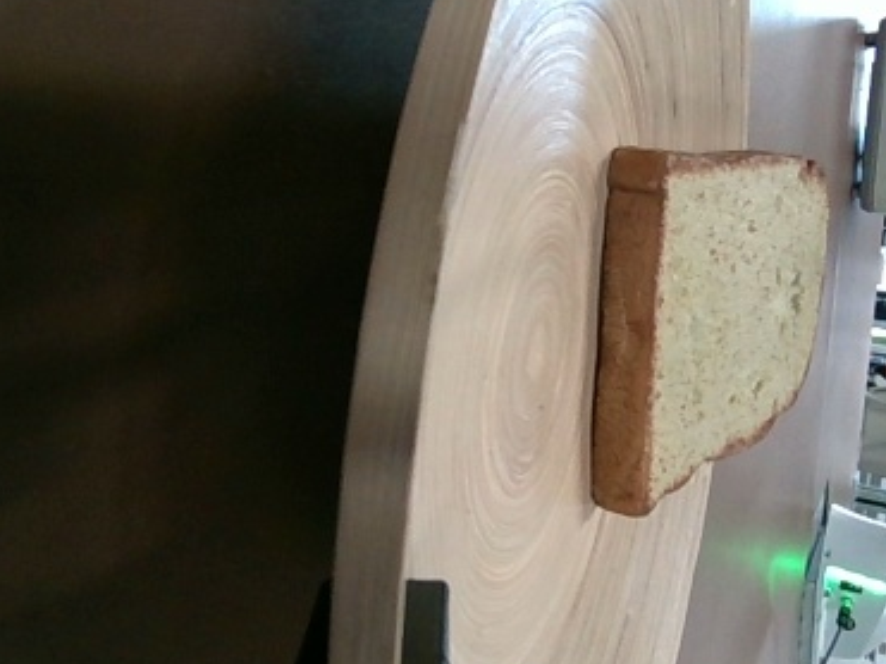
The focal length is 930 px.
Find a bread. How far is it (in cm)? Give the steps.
Location: (724, 311)
Opposite edges: (697, 472), (721, 150)
Size in the image = sqrt((721 - 697)^2 + (472 - 150)^2) = 323 px
Physical size ≈ 10.5 cm
Depth = focal length * physical size / size in the image = 930 * 10.5 / 323 = 30.2 cm
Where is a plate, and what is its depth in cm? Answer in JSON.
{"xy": [557, 180], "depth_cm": 22.6}
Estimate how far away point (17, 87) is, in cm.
12.6
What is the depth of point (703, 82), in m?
0.296
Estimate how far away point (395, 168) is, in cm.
11.4
